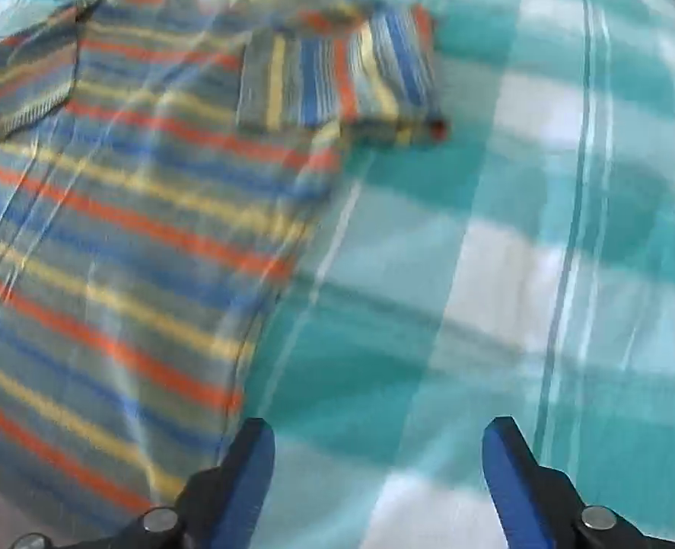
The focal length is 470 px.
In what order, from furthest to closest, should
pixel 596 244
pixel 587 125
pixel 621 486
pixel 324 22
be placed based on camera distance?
pixel 324 22
pixel 587 125
pixel 596 244
pixel 621 486

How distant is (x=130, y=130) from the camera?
321 millimetres

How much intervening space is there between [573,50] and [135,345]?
0.442 meters

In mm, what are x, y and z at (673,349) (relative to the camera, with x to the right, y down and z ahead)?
(218, 46, 246)

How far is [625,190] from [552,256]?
0.305 feet

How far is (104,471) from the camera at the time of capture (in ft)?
0.731

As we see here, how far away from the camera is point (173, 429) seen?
9.22 inches

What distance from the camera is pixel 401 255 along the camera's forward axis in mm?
284

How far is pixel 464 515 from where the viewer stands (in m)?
0.207

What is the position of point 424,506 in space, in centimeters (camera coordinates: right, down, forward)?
(4.2, 11.6, 21.2)

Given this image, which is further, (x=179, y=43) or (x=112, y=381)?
(x=179, y=43)

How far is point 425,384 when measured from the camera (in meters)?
0.247

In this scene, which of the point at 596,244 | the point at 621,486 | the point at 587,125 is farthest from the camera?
the point at 587,125

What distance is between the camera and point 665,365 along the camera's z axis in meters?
0.241

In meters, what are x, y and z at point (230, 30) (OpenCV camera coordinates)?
(-0.099, -0.218, 0.373)

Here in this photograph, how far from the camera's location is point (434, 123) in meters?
0.332

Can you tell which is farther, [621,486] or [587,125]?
[587,125]

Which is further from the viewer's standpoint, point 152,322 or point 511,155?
point 511,155

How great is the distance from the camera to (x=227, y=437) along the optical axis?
23.3 centimetres

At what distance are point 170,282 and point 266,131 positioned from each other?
12.7 cm

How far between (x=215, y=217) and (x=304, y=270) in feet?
0.224

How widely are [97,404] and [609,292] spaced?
1.072 ft
